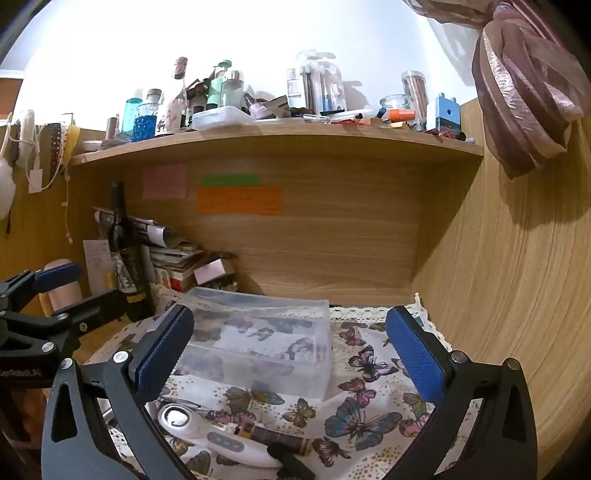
Prompt: How far does the camera sit from the spot at (360, 428)?
[A] 39 centimetres
[B] 5 centimetres
[C] 10 centimetres
[D] 20 centimetres
Response: D

Prompt: How far does the camera sit from the spot at (479, 289)?
[A] 24 centimetres
[B] 15 centimetres
[C] 9 centimetres
Response: A

Prompt: How far does the camera sit from the spot at (290, 153)?
[A] 43 centimetres
[B] 73 centimetres
Response: A

Prompt: How far does the camera sit from the spot at (292, 186)?
[A] 27 centimetres
[B] 48 centimetres
Response: B

Prompt: How far does the camera sit from the spot at (169, 155)?
[A] 37 centimetres
[B] 55 centimetres
[C] 82 centimetres
Response: A

